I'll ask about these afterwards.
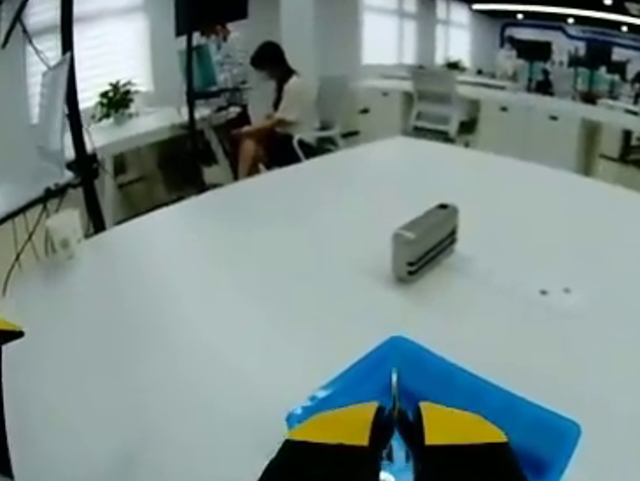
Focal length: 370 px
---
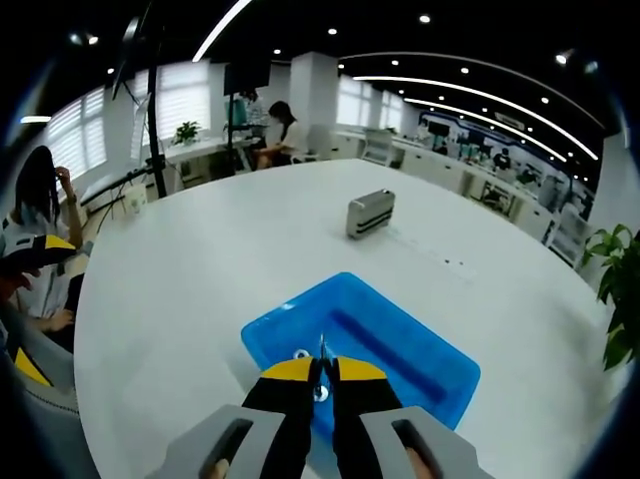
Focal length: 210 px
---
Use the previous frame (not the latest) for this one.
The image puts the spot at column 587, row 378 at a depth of 10.5in.
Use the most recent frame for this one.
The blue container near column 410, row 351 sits 6.8in from the camera.
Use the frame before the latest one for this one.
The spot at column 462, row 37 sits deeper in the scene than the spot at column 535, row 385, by 197.0in.
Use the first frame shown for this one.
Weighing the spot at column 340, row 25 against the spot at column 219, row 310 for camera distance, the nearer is the spot at column 219, row 310.
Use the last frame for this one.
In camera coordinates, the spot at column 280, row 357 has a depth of 7.1in.
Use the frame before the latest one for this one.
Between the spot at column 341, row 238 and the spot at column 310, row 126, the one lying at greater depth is the spot at column 310, row 126.
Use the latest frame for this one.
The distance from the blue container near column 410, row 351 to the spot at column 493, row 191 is 189.1in.
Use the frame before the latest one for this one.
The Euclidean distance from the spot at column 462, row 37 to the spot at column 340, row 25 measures 110.9in.
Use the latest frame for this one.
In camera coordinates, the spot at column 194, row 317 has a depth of 8.2in.
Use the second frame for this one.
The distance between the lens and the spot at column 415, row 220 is 18.0in.
